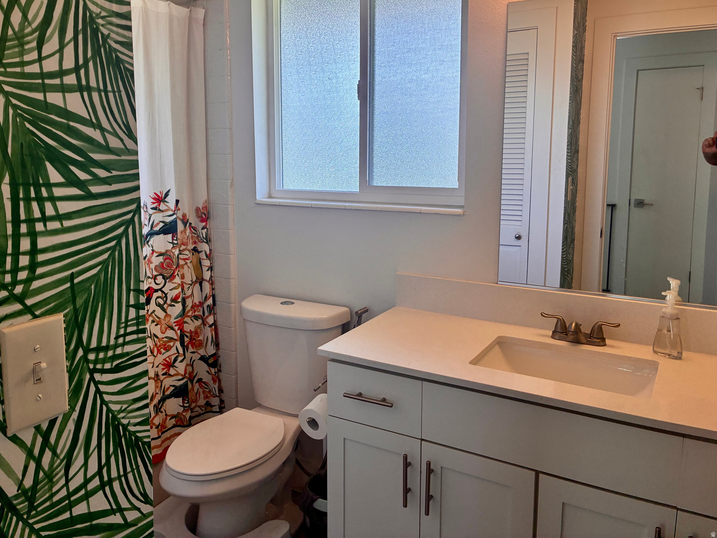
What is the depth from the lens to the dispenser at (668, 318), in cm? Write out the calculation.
Opposite edges: (667, 277), (667, 357)
Physical size across the line of sight: about 22.7 cm
Size in the image = 357 - 277 = 80 px
Focal length: about 620 px
Depth = focal length * physical size / size in the image = 620 * 22.7 / 80 = 175.9 cm
